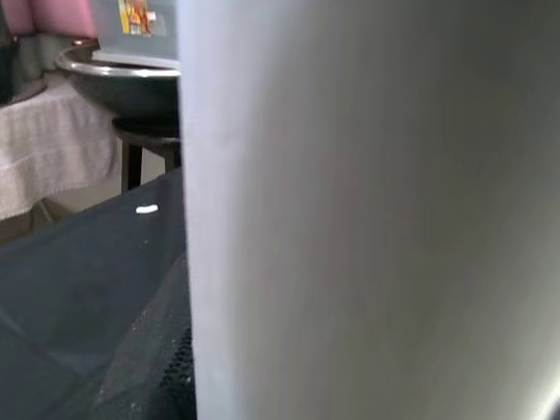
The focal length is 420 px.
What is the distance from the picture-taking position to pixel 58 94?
853 millimetres

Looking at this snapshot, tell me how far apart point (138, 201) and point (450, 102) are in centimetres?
43.6

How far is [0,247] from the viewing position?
0.35 metres

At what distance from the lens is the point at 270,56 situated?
0.04m

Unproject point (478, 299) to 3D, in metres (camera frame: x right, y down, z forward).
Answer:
(0.024, 0.011, 0.052)

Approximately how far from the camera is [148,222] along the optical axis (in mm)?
408

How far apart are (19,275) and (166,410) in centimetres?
31.8

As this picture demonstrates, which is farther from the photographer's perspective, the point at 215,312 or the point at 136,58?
the point at 136,58

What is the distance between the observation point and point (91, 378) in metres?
0.24

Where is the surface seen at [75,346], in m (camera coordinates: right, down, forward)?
(-0.130, 0.087, 0.264)

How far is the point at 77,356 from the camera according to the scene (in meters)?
0.26

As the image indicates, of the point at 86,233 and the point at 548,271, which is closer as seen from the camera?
the point at 548,271

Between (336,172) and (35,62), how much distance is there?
101.1cm

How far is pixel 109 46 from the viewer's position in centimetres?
73.8

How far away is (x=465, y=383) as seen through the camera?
5.7 cm

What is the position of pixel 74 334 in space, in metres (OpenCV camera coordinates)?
(-0.135, 0.082, 0.273)

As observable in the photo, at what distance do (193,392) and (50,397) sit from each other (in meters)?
0.21

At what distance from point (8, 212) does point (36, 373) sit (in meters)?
0.69

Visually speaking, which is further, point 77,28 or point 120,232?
point 77,28

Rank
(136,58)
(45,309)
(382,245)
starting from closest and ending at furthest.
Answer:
(382,245)
(45,309)
(136,58)

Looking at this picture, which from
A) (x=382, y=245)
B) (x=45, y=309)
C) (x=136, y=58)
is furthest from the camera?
(x=136, y=58)

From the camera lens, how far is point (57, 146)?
0.87m

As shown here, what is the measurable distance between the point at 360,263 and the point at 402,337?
12mm
